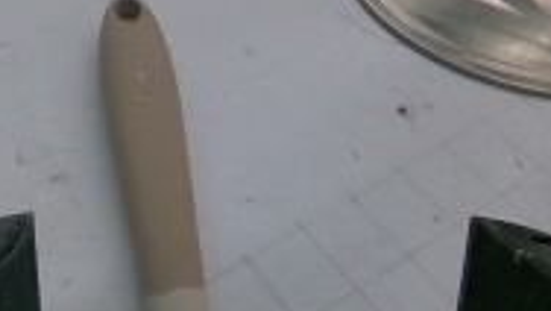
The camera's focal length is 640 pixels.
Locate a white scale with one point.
Not found.

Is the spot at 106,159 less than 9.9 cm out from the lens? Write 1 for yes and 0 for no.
0

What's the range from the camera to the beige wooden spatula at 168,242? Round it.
16 cm.

